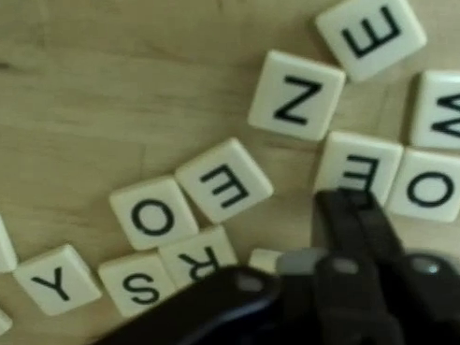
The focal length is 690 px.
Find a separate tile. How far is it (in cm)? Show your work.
Pixel: (151, 209)
Edges: (119, 223), (186, 202)
Span in the image = sqrt((186 - 119)^2 + (223 - 202)^2) = 70 px
True span: about 1.9 cm
Distance = focal length * true span / span in the image = 690 * 1.9 / 70 = 18.7 cm
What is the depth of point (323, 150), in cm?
16.8
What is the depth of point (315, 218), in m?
0.161
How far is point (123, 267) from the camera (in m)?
0.187
